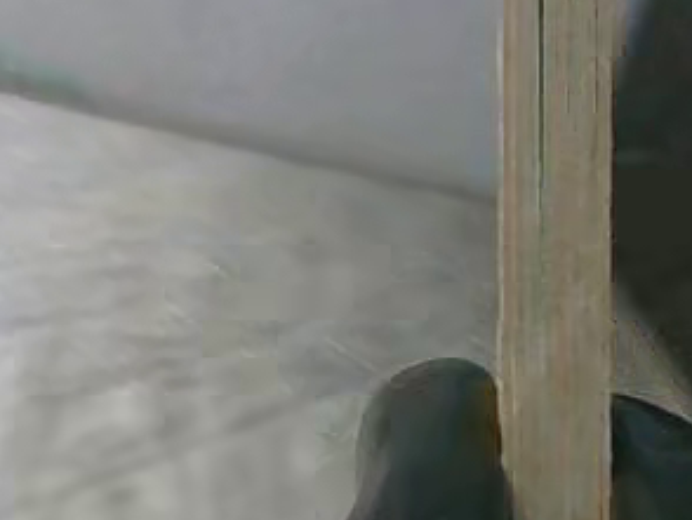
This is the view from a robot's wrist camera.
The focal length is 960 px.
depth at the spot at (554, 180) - 3.1 inches
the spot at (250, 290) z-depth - 38.9 inches
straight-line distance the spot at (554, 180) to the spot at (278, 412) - 29.4 inches
